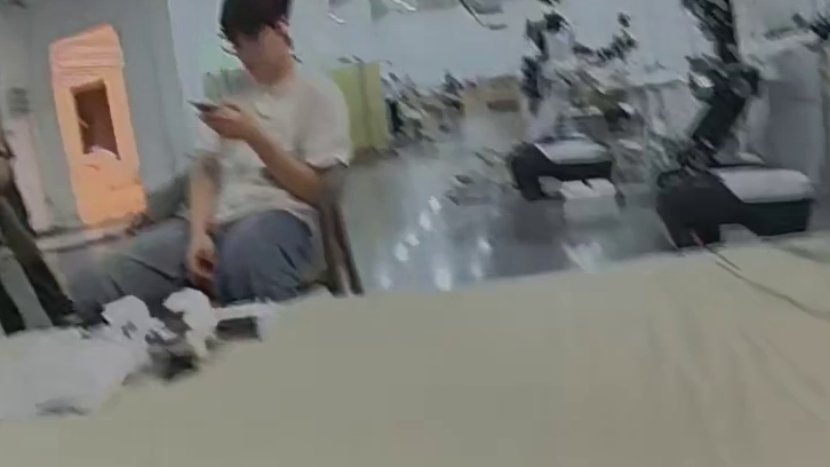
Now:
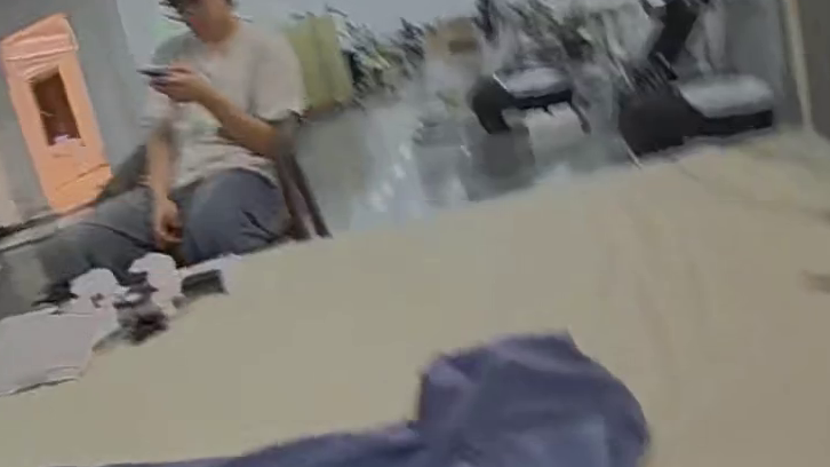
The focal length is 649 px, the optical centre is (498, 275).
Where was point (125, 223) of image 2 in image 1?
[160, 257]
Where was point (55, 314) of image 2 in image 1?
[82, 337]
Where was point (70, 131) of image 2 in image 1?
[107, 144]
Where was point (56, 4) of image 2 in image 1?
[108, 16]
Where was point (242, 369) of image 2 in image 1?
[276, 423]
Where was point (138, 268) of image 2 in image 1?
[174, 305]
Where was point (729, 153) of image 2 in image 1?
[774, 251]
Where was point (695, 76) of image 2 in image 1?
[737, 162]
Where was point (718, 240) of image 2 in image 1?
[764, 343]
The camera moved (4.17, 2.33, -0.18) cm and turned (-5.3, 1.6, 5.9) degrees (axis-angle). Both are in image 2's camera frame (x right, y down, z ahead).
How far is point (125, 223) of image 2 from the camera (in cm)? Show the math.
In image 1: (160, 257)
Lens distortion: too large to triangulate
Depth by eye ~ 144.9 cm
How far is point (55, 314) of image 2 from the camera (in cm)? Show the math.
In image 1: (82, 337)
Lens distortion: too large to triangulate
Depth by eye ~ 97.7 cm
